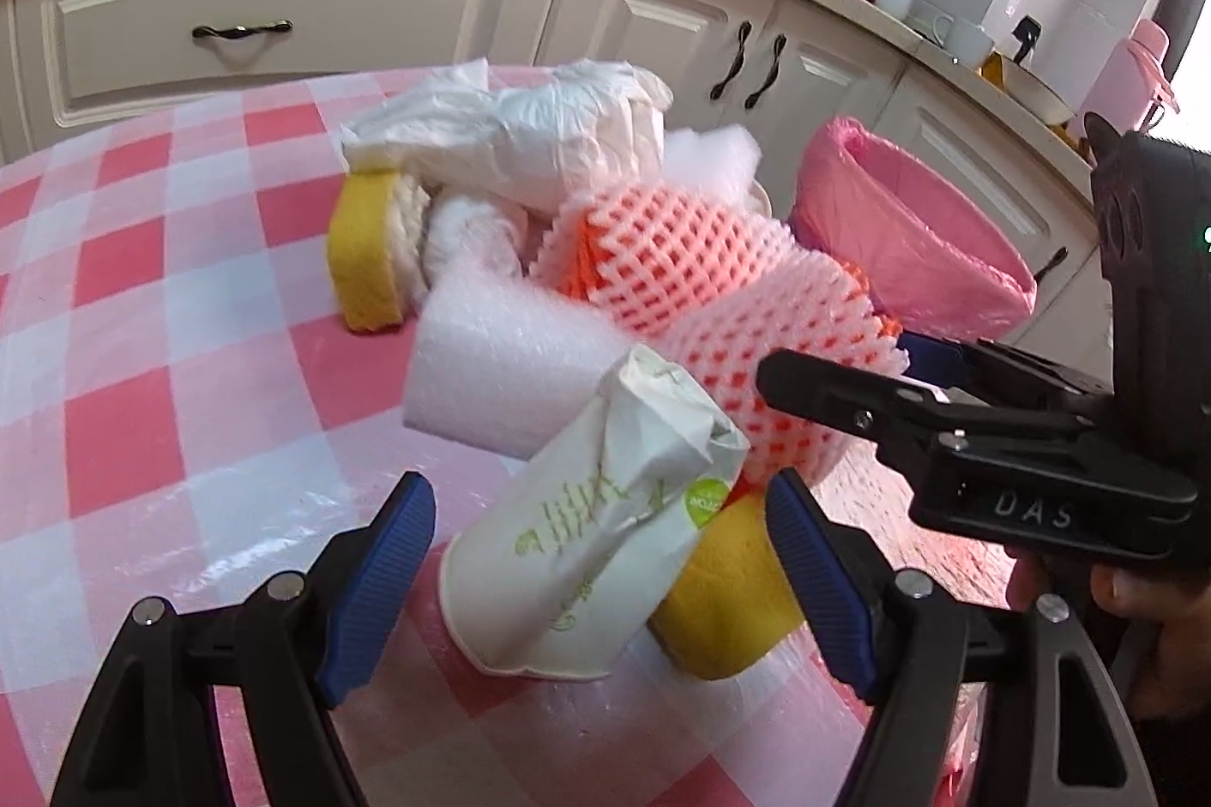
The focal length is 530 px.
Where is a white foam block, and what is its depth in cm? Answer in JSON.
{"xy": [511, 358], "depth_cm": 16.7}
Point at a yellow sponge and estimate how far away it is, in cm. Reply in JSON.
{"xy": [378, 214], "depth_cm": 17.9}
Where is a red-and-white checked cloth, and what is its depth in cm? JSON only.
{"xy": [149, 400], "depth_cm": 15.1}
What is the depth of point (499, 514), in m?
0.133
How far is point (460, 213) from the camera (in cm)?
22.1
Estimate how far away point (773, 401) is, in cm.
14.9
